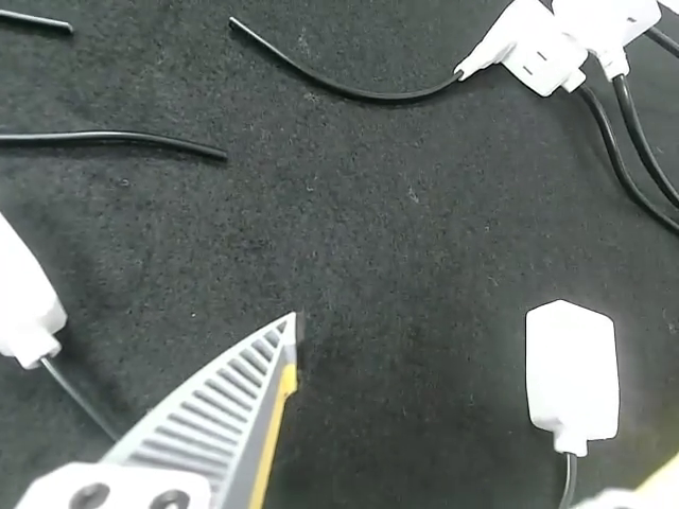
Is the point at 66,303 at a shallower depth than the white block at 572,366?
yes

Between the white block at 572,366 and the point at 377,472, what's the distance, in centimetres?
approximately 8 centimetres

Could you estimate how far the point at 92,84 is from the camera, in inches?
approximately 7 inches

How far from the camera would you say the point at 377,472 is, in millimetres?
approximately 163 millimetres

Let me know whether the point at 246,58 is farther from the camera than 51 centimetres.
no

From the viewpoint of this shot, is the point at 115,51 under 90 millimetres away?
no

